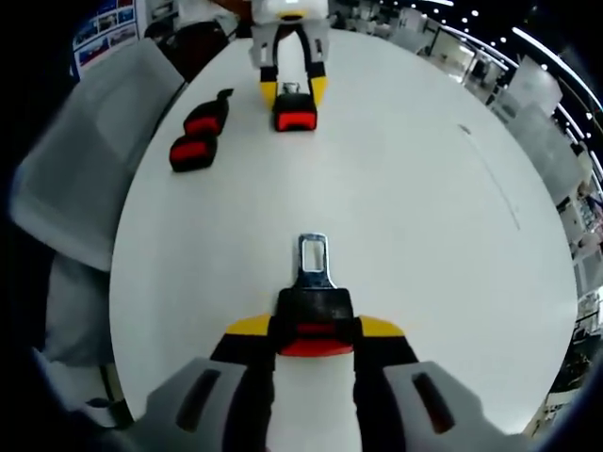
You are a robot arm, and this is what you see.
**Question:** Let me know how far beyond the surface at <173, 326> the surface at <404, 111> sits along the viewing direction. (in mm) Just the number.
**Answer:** 159

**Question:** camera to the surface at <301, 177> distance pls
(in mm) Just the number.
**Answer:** 189

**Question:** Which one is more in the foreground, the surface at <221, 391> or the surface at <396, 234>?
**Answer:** surface at <221, 391>

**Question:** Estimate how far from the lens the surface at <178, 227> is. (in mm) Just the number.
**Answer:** 157

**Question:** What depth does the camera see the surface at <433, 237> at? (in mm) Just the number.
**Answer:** 172

